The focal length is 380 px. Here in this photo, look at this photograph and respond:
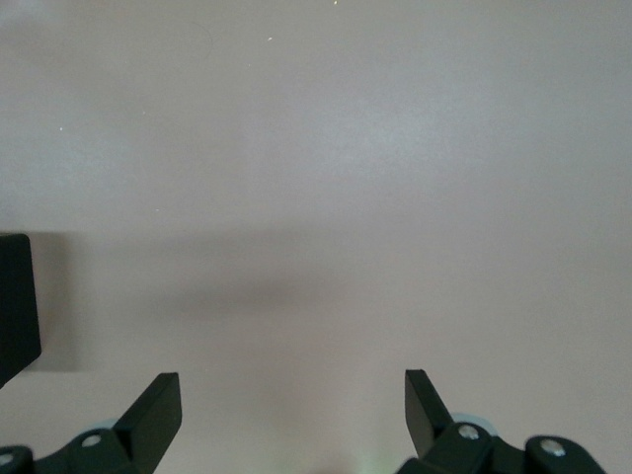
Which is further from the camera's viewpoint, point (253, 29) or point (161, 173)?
point (161, 173)

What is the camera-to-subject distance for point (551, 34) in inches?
22.44

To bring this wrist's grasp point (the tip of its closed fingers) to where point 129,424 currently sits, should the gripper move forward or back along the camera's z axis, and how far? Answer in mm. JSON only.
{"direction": "back", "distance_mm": 48}

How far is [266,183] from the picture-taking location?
0.620 metres

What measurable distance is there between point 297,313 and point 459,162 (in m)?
0.364

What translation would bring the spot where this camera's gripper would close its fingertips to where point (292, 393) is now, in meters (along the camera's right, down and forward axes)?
(-0.035, 0.217, 0.517)

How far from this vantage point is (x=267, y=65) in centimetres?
59.0

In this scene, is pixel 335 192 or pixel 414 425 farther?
pixel 335 192

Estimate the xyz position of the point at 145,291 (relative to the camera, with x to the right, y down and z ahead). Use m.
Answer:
(-0.299, 0.092, 0.657)

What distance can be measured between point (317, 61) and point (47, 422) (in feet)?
2.635

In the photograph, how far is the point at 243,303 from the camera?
0.656m

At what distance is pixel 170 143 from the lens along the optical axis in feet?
2.015

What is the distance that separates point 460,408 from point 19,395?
805 mm

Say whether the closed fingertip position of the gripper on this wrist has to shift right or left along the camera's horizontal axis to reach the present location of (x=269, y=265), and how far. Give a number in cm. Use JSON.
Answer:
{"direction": "left", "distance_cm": 7.2}

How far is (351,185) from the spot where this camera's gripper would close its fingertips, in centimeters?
48.0

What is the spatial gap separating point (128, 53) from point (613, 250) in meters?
0.841

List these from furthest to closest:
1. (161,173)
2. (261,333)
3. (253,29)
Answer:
(261,333) → (161,173) → (253,29)

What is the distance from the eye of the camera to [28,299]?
638 mm

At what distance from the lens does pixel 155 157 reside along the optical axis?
0.619 meters

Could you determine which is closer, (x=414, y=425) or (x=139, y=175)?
(x=414, y=425)

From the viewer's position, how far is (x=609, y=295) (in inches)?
24.95

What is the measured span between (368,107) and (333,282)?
11.39 inches

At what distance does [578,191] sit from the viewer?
1.993ft

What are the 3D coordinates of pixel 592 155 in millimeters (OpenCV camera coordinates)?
(433, -131, 597)

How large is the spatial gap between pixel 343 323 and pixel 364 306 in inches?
1.87

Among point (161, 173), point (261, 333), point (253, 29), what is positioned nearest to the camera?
point (253, 29)

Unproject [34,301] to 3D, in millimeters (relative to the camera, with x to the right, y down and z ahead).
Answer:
(-490, 109, 652)
